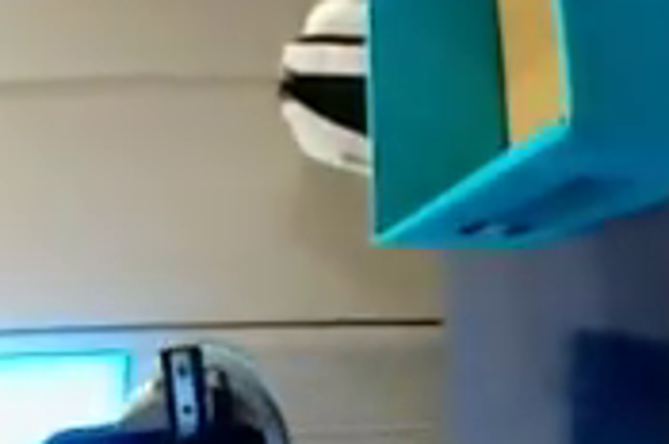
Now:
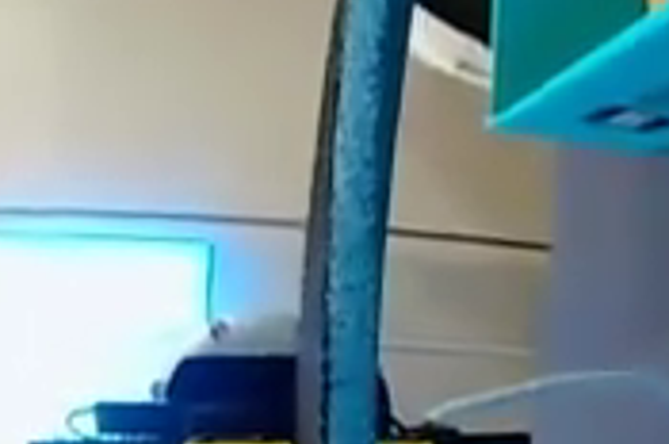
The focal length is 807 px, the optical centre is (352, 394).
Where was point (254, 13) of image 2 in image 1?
[159, 127]
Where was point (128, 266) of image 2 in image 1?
[51, 380]
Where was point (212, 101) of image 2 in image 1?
[115, 214]
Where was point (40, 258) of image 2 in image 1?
out of view
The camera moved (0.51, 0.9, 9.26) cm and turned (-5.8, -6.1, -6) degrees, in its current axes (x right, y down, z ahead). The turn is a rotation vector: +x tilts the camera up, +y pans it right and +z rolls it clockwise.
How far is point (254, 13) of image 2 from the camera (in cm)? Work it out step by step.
Same point in image 1: (159, 127)
Lens distortion: too large to triangulate
Estimated depth ≈ 180.7 cm
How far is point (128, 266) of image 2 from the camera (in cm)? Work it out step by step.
Same point in image 1: (51, 380)
Lens distortion: too large to triangulate
Estimated depth ≈ 175.4 cm
